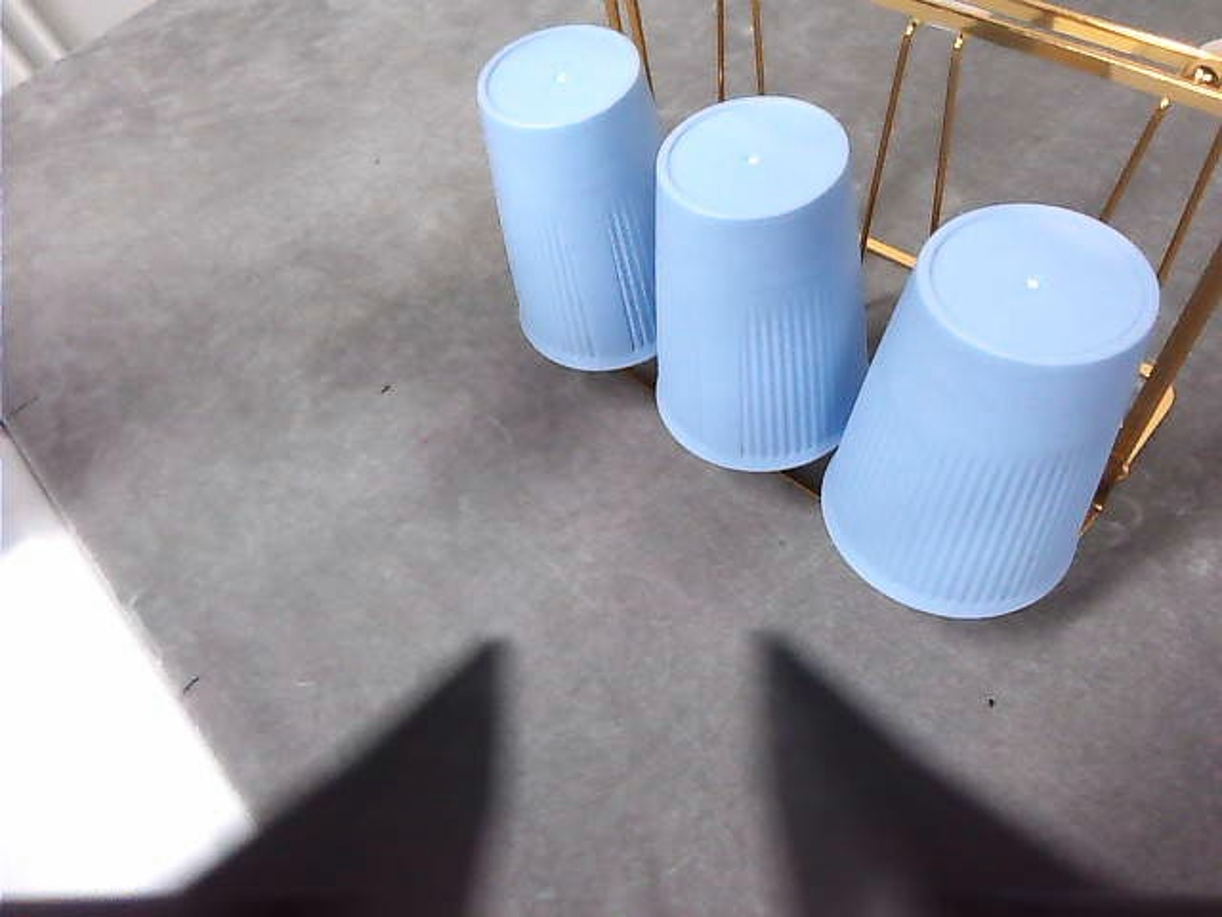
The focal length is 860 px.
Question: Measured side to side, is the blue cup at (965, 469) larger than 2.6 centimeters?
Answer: yes

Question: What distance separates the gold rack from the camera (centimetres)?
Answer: 21.6

